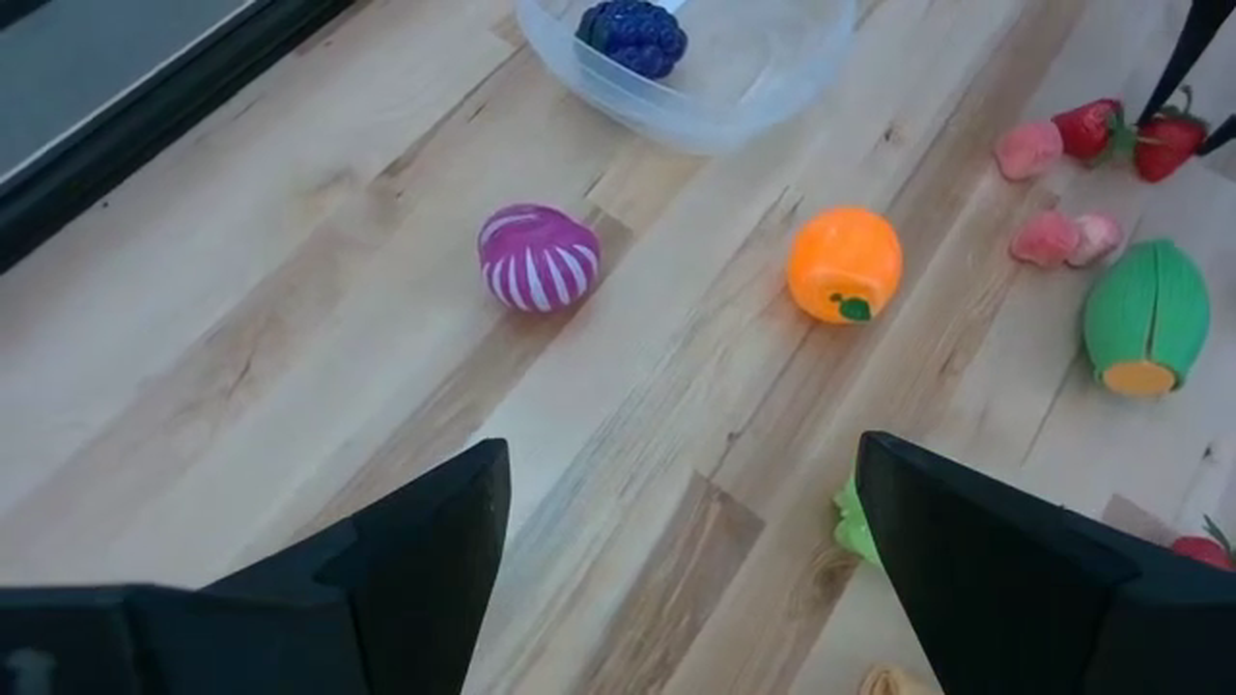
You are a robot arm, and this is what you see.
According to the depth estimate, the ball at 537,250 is 270 mm from the camera.
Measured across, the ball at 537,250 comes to 53 mm.
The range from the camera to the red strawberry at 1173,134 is 348 mm.
